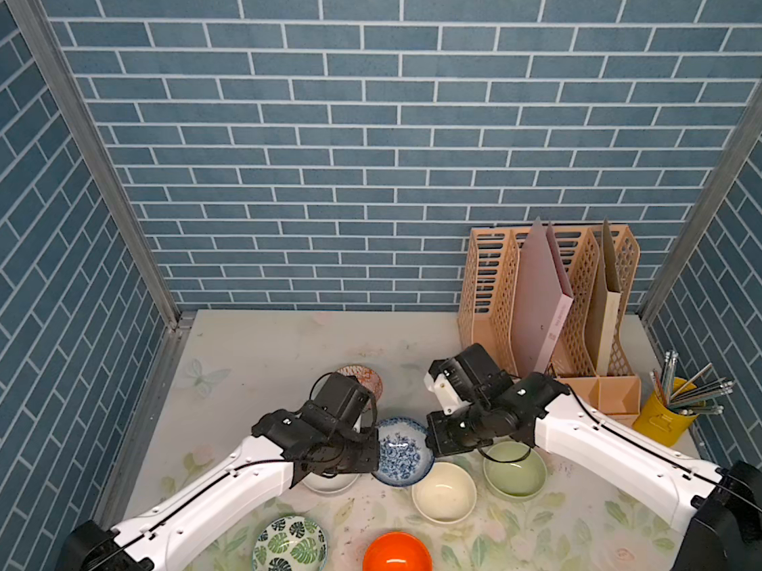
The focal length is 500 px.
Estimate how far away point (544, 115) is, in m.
0.892
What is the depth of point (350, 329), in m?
1.215
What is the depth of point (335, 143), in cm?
93.5
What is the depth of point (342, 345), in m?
1.181
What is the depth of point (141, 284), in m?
1.142
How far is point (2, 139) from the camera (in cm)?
72.5
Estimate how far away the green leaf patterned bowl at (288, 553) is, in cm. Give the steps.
True span ≈ 12.7 cm
Endpoints: (250, 553), (327, 553)
Span in the image = 327 − 250 = 77 px
Depth = focal length × true span ÷ span in the image = 500 × 12.7 ÷ 77 = 82.5 cm
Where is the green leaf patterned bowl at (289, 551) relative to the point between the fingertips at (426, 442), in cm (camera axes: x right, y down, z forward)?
-23.5, 19.3, 2.5
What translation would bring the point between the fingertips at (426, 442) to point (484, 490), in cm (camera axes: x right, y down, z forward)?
11.6, 11.0, 10.5
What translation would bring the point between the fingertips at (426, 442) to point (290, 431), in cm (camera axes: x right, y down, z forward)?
-17.7, -5.4, -25.3
